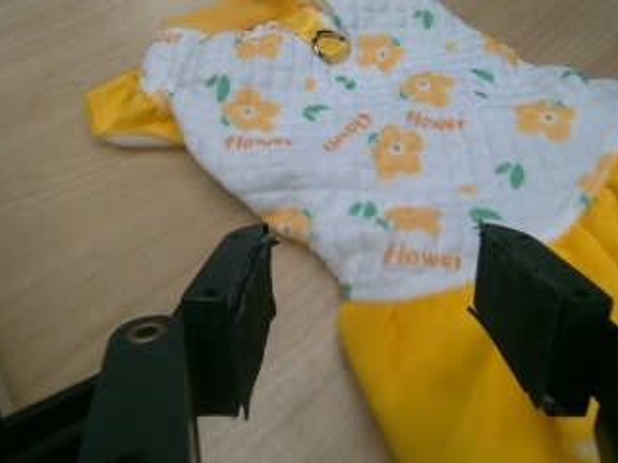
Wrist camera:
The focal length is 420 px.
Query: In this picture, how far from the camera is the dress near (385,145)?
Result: 197 millimeters
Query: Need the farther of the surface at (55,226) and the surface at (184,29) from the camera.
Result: the surface at (184,29)
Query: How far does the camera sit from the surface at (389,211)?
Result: 177 millimeters
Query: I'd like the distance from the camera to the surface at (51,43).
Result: 277 millimeters
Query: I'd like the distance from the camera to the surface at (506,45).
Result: 257 millimeters
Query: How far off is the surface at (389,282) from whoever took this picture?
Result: 164 millimeters
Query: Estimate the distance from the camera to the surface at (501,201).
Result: 179 millimeters
